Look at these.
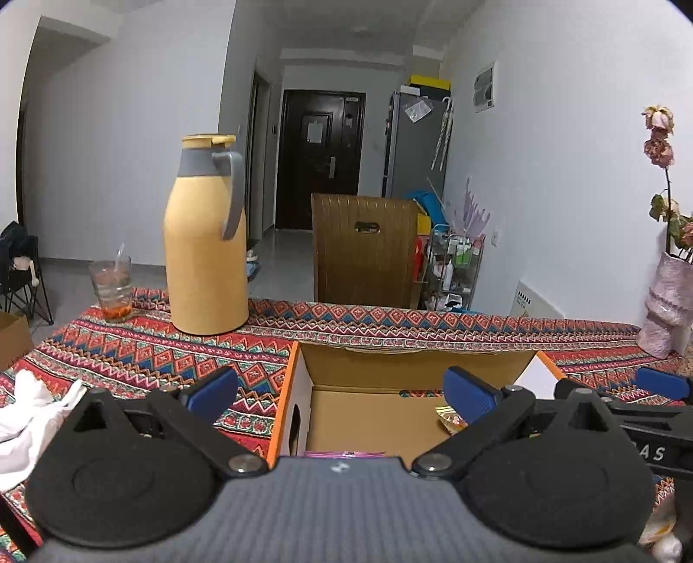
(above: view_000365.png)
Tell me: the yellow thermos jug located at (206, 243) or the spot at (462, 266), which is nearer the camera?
The yellow thermos jug located at (206, 243)
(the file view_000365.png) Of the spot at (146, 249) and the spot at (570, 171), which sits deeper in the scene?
The spot at (146, 249)
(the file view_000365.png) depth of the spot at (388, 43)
3.27m
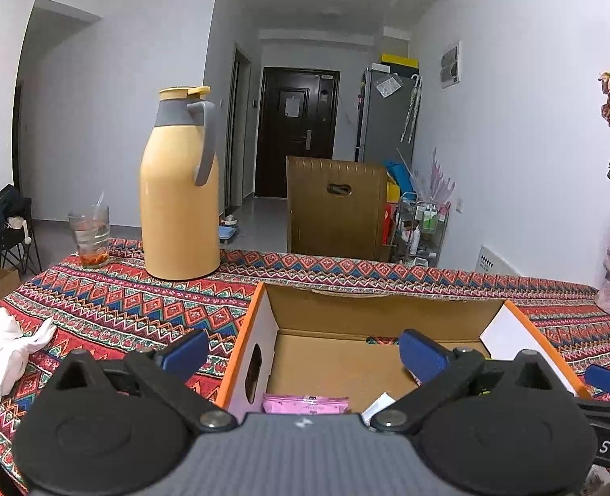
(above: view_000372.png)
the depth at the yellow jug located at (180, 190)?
0.42m
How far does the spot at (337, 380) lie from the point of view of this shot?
0.29m
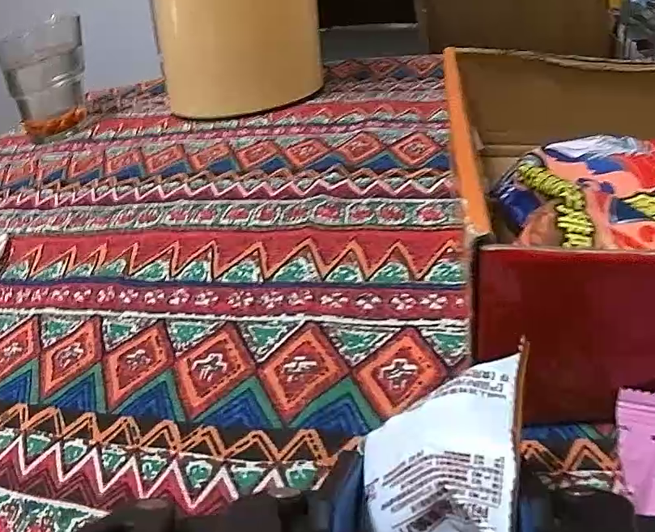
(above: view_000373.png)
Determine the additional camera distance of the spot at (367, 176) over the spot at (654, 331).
0.20m
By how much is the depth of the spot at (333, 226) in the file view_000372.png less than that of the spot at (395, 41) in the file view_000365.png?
2.03m
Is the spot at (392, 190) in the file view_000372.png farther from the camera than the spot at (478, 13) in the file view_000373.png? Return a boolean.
True
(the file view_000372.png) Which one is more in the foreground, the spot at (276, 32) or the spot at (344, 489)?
The spot at (344, 489)
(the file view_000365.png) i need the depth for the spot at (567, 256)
1.09m
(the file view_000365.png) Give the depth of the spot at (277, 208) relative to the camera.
4.74m
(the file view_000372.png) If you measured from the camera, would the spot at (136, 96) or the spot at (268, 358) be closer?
The spot at (268, 358)
